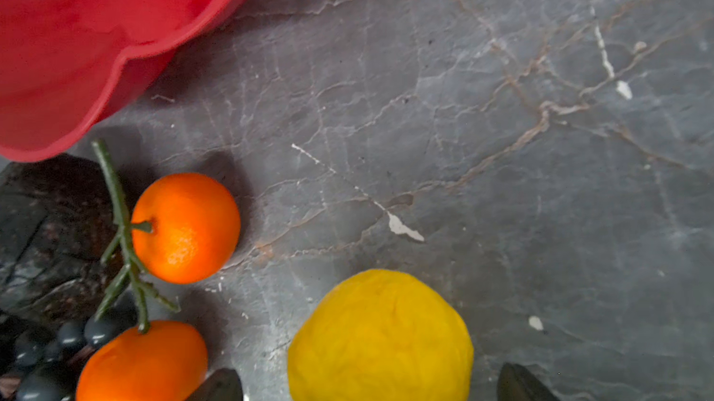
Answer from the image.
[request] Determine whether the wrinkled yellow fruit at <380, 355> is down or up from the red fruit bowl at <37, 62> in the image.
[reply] Down.
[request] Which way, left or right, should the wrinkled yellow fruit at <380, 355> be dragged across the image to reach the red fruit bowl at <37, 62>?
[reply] Left.
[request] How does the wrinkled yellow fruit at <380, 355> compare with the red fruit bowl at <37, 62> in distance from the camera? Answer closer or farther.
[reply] Closer.
